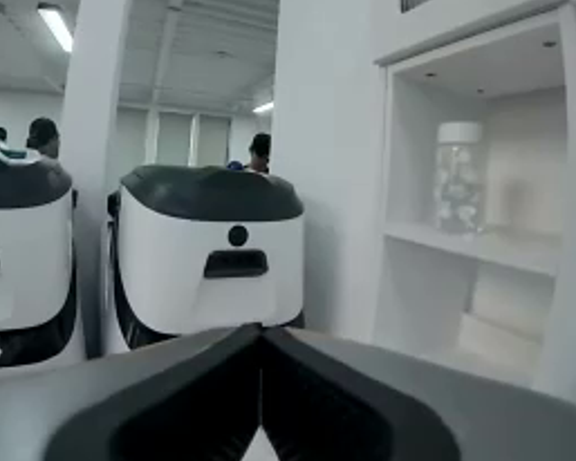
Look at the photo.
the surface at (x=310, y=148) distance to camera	1211mm
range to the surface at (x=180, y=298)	784mm
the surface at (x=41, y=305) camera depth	703mm
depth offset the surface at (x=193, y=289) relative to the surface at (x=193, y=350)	699mm
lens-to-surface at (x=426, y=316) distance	572mm
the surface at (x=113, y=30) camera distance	1172mm
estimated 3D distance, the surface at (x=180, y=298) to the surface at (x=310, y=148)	715mm
